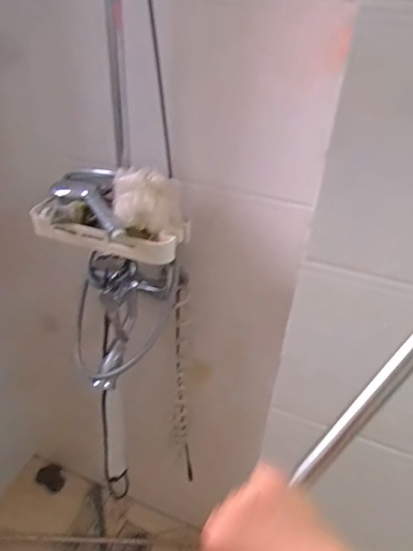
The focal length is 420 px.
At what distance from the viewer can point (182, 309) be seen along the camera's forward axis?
92.7 centimetres

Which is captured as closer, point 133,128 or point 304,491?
point 304,491

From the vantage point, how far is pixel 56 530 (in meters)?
1.44

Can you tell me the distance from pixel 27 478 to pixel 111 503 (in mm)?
354

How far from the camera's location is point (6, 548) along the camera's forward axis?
52.72 inches

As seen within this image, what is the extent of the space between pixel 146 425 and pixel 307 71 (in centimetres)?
101.0

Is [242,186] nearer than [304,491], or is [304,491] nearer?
[304,491]

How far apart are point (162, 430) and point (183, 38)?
40.15 inches

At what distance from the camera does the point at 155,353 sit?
1161 mm

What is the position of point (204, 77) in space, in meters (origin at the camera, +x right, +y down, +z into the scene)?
(-0.004, -0.343, 0.732)

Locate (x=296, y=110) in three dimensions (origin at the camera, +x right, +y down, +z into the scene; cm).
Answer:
(17.2, -31.3, 80.2)

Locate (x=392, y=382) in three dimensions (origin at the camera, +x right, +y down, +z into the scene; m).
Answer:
(0.139, 0.079, 0.315)

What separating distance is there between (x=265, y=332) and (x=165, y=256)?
342mm

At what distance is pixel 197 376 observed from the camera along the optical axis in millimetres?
1024

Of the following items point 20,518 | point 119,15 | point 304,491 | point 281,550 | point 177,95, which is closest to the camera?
point 281,550

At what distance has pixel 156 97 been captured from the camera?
716mm

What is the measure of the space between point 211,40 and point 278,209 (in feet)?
1.09

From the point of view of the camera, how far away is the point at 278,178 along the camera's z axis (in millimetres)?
837

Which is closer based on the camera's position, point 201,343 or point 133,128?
point 133,128

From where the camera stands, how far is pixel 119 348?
3.106ft

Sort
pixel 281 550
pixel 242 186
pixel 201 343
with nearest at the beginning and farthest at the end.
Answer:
1. pixel 281 550
2. pixel 242 186
3. pixel 201 343

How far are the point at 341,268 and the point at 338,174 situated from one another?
125mm

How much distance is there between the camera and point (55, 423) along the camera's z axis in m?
1.62
